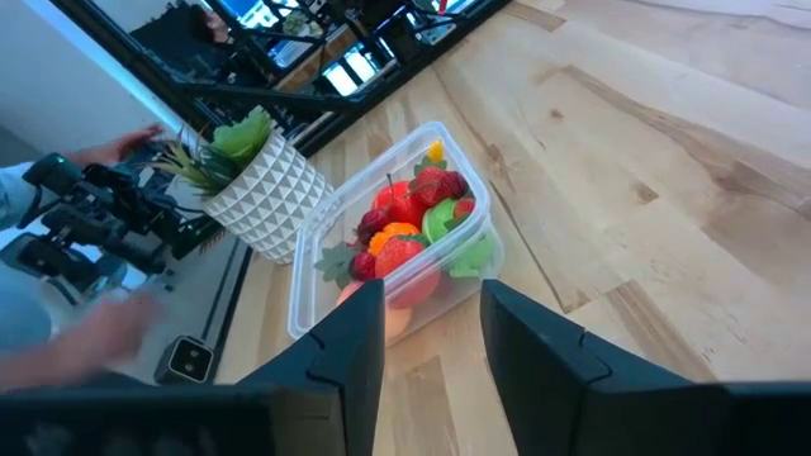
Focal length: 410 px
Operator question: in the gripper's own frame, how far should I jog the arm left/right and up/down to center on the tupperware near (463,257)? right: 27 mm; down: 57 mm
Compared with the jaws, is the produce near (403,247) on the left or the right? left
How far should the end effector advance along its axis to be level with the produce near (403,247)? 156 mm
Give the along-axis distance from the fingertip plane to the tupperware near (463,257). 145 mm
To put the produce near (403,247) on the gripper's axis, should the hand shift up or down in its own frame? down
